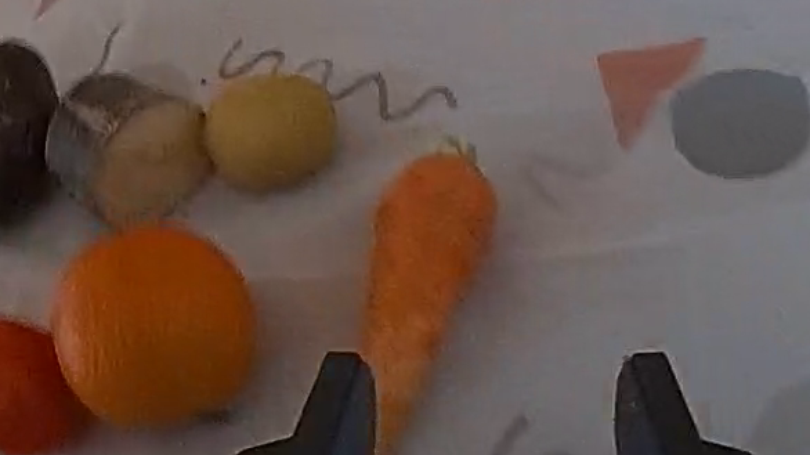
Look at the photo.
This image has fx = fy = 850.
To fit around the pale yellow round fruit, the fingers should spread 2.9 cm.
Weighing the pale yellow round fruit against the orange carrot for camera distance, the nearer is the orange carrot.
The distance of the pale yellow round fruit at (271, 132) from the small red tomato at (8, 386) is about 7.6 cm.
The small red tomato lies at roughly 13.9 cm from the camera.
